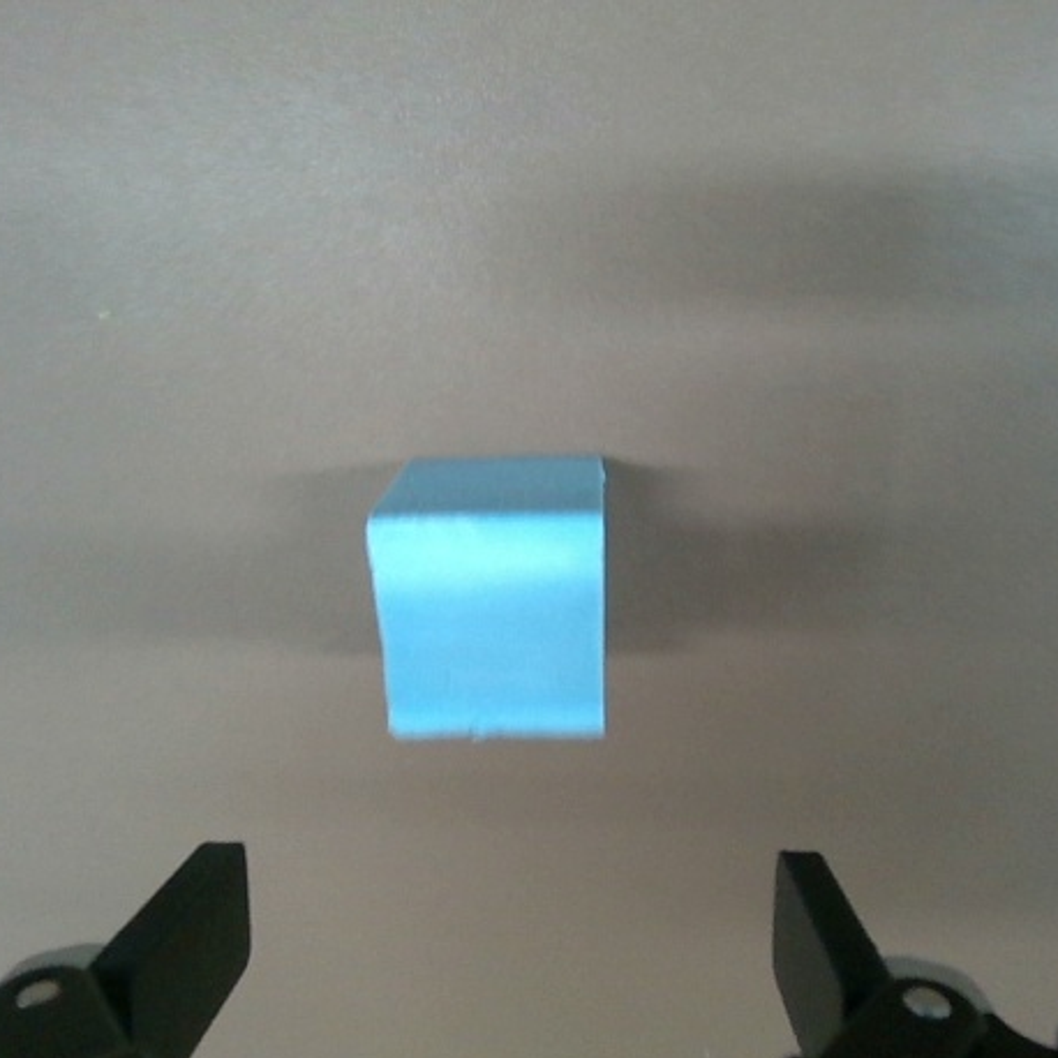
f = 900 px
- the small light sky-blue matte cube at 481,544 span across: 2.3 inches
